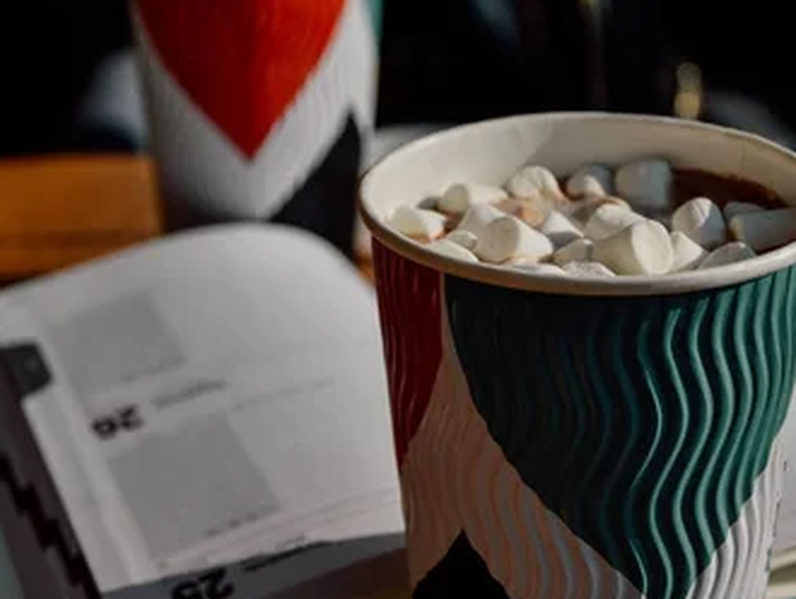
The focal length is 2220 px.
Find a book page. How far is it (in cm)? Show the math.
Pixel: (206, 414)
Edge pixels: (133, 249), (283, 588)
Size in the image = √((283 - 133)² + (588 - 249)²) = 371 px
True size ≈ 9.8 cm
Depth = focal length × true size / size in the image = 2220 × 9.8 / 371 = 58.6 cm
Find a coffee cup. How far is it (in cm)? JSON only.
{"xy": [259, 42], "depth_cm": 67.7}
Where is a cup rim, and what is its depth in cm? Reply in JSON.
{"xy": [618, 281], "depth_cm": 45.4}
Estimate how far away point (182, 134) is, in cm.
69.4
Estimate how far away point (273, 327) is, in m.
0.618
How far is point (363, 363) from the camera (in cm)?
60.1
